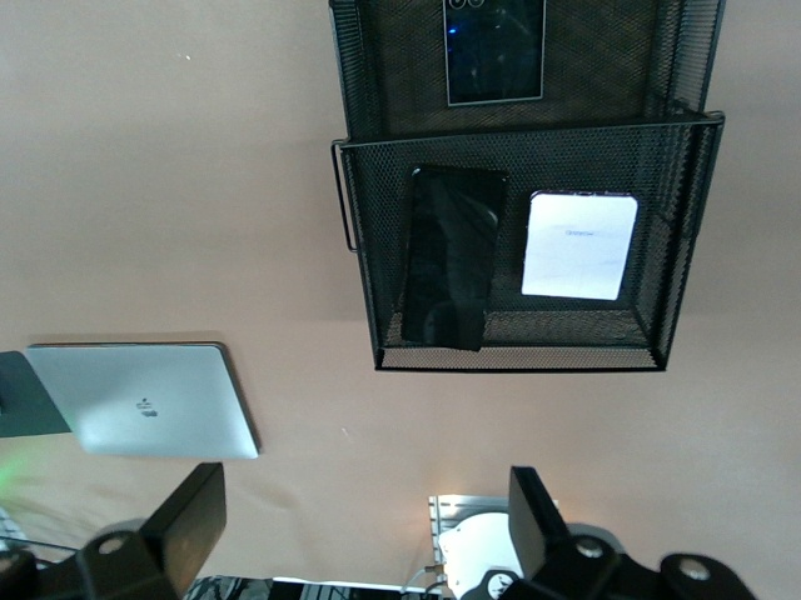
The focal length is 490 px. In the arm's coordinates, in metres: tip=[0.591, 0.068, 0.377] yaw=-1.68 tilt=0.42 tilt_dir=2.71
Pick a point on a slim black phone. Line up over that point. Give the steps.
Slim black phone: pixel (457, 203)
Going straight down, the gripper lands at: (428, 225)
Offset right in the image ~ 0.022 m
Offset up in the image ~ 0.019 m
Image right, in the arm's axes = (cos(yaw), sin(yaw)) = (cos(-1.68), sin(-1.68)) = (-0.109, -0.994)
Image up, in the arm's axes = (-sin(yaw), cos(yaw)) = (0.994, -0.109)
Move = offset right * image right + offset up * image up = 0.022 * (-0.109, -0.994) + 0.019 * (0.994, -0.109) = (0.016, -0.024) m
Goal = tip + move = (0.591, 0.068) + (0.016, -0.024) = (0.607, 0.044) m
Length of the move = sqrt(0.016**2 + (-0.024)**2) = 0.029 m
Lined up to begin with (within 0.02 m)? 0.029 >= 0.02, so no
